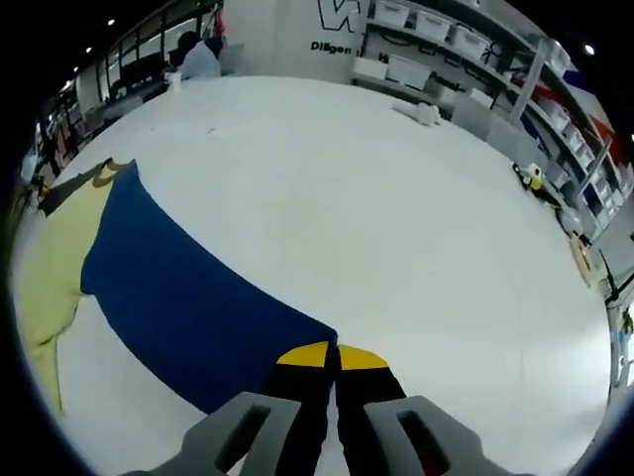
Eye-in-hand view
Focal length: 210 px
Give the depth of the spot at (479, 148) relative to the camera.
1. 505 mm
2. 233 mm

1. 505 mm

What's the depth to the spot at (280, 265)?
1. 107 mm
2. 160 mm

2. 160 mm

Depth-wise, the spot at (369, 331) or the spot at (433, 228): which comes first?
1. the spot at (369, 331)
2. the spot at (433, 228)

1. the spot at (369, 331)

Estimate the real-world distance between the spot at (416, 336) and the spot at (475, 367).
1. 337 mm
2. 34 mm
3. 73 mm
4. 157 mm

3. 73 mm

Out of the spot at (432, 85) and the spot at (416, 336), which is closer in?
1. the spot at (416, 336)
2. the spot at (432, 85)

1. the spot at (416, 336)

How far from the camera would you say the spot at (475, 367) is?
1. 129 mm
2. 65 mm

1. 129 mm

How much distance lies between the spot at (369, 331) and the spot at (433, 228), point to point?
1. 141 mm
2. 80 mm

1. 141 mm

